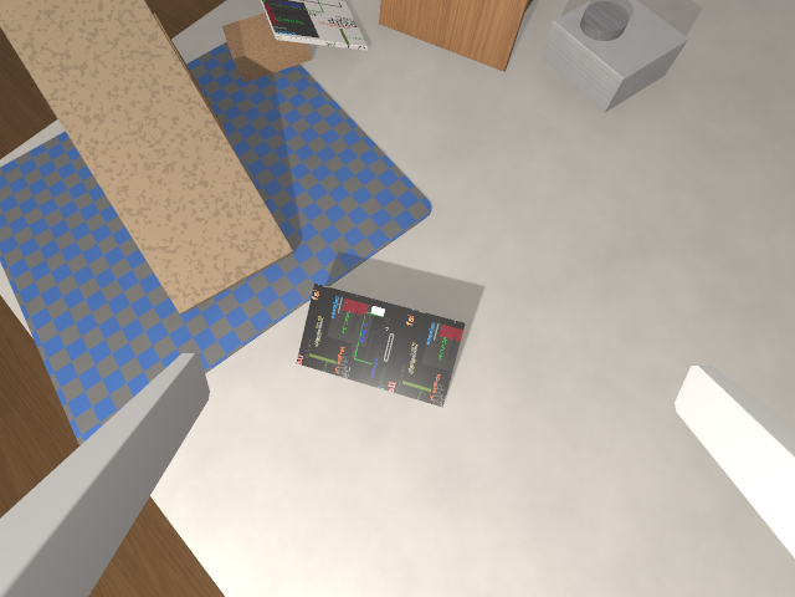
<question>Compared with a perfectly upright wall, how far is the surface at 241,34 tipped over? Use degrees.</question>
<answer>About 90 deg.</answer>
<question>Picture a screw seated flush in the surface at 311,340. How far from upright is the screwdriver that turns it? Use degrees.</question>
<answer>About 23 deg.</answer>
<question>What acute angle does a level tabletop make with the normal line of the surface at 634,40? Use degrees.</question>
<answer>About 90 deg.</answer>
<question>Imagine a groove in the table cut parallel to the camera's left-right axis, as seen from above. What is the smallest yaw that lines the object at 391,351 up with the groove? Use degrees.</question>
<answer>About 17 deg.</answer>
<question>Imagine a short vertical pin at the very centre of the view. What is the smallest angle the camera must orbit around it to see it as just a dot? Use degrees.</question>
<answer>About 20 deg.</answer>
